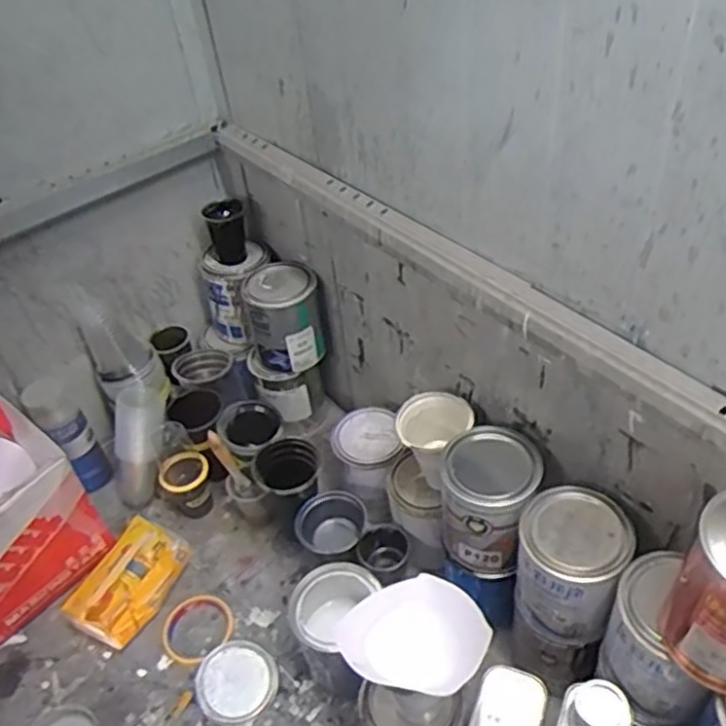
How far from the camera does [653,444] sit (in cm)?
66.6

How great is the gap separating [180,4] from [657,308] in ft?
2.337

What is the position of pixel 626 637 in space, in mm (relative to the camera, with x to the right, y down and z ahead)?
(238, 248, 653)

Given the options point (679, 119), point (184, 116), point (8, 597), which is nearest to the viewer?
point (679, 119)

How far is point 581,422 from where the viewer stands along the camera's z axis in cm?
74.1

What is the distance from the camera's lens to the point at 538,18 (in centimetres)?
54.4

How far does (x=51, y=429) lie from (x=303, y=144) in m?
0.564

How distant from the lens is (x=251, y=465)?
40.05 inches

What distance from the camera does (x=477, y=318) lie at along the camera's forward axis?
802 mm

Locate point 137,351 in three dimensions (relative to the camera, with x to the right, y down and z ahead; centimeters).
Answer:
(-33.5, -1.7, 107.6)

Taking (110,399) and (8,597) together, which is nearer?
(8,597)

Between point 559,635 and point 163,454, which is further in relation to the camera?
point 163,454

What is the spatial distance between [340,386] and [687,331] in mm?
696

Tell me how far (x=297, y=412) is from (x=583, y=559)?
586 millimetres

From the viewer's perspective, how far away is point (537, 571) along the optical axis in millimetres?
708

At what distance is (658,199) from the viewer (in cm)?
53.4

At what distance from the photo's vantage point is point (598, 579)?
2.245 feet

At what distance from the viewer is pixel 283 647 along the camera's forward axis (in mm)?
946

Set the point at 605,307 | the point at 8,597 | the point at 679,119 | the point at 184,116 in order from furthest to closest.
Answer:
the point at 184,116
the point at 8,597
the point at 605,307
the point at 679,119

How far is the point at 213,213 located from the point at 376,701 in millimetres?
702

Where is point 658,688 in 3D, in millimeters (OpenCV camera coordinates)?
(266, 294, 652)

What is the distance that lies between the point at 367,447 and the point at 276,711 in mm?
353

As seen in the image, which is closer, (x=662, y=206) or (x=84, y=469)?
(x=662, y=206)
